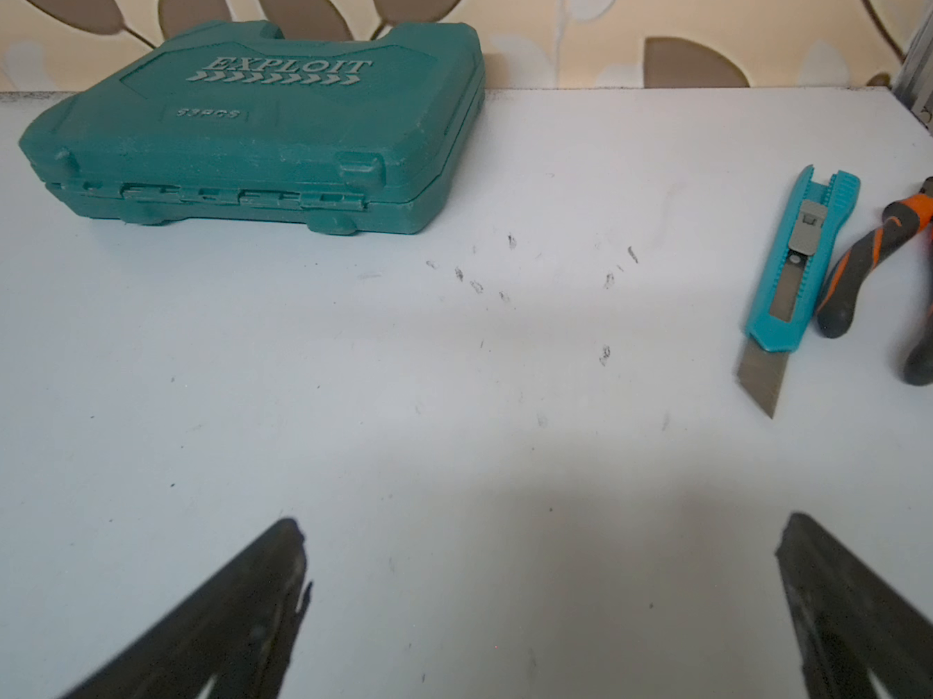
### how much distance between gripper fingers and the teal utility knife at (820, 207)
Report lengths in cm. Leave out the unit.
25.9

